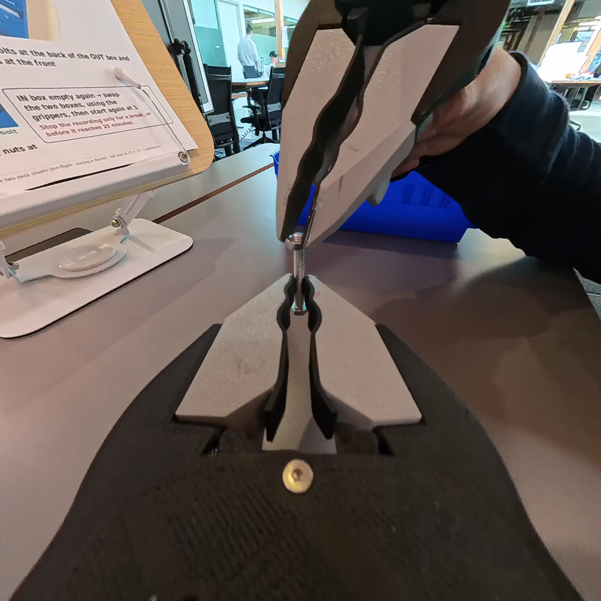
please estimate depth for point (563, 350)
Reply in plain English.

Approximately 8.8 inches.

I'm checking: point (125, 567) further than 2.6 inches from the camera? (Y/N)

N

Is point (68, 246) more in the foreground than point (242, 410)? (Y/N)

N

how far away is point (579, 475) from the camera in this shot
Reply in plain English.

Roughly 6.1 inches from the viewpoint.

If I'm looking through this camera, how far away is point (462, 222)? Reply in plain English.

Somewhere near 13.3 inches.

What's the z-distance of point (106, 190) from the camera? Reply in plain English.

Around 8.8 inches.

